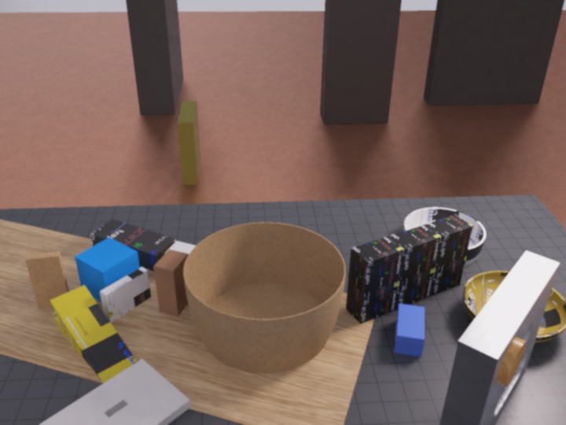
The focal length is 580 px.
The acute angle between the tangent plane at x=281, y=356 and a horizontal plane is 79°.
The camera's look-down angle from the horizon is 31°.
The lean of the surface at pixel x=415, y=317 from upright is 90°.
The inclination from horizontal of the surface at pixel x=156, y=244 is 0°.
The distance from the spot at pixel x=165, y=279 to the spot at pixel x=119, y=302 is 2.6 in.
